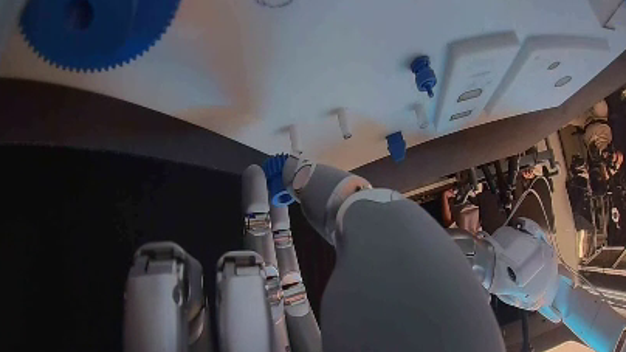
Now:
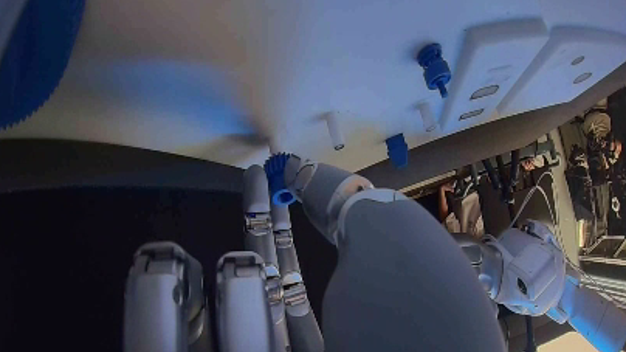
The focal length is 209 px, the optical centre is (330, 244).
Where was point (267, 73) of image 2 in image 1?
[295, 73]
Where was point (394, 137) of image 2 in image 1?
[393, 134]
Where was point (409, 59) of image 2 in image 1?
[404, 68]
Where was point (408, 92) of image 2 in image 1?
[403, 94]
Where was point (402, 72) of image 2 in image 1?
[397, 78]
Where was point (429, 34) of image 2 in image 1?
[420, 49]
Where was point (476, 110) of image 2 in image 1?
[465, 112]
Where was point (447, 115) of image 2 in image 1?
[439, 115]
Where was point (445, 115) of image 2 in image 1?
[438, 115]
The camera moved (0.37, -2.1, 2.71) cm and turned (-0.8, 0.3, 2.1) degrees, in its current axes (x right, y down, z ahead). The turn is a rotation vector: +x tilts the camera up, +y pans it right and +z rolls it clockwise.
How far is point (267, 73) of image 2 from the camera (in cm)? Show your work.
Same point in image 1: (295, 73)
Lens distortion: too large to triangulate
Depth ≈ 7.9 cm
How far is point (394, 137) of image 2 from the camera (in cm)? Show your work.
Same point in image 1: (393, 134)
Lens distortion: too large to triangulate
Depth ≈ 19.1 cm
